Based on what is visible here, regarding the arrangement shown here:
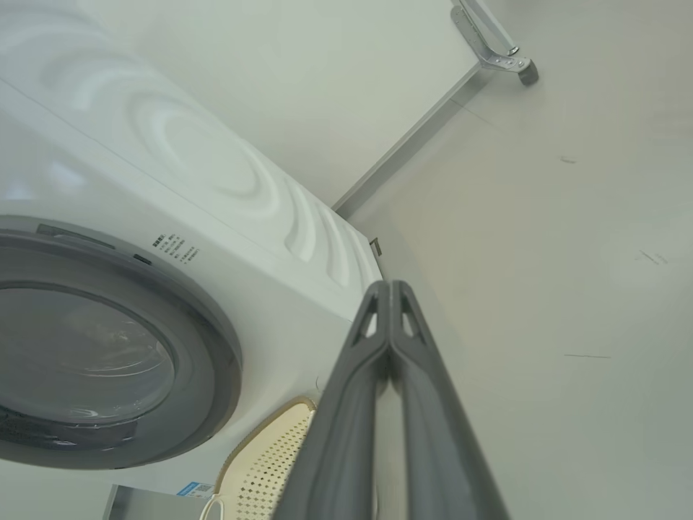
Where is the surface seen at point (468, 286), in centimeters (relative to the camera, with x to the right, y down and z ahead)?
(23.2, 5.0, 66.3)

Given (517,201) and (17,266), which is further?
(517,201)

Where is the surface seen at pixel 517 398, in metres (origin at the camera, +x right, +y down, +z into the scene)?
(0.240, 0.195, 0.471)

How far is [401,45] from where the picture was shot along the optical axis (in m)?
0.951

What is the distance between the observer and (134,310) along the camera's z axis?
18.95 inches

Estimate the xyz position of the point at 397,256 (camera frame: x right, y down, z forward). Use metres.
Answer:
(0.129, -0.009, 0.903)

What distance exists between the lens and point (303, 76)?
38.01 inches

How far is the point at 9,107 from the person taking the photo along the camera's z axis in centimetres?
39.5

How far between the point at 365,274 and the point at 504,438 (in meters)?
0.452

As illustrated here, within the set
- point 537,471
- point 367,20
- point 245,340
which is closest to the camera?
point 537,471

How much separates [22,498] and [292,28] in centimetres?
164.6

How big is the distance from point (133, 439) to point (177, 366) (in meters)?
0.183

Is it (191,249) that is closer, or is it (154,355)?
(191,249)

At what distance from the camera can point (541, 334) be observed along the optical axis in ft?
1.638

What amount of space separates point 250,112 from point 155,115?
0.455 metres

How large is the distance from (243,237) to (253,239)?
1.9cm

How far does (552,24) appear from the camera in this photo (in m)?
0.971

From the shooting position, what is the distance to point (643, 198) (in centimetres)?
50.0

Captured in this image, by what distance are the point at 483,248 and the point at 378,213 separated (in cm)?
46.8

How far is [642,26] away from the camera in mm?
703

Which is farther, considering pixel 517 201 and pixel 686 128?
pixel 517 201

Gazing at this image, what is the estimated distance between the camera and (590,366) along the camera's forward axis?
0.423 meters

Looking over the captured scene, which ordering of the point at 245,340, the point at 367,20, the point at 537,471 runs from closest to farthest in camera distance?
the point at 537,471 < the point at 245,340 < the point at 367,20
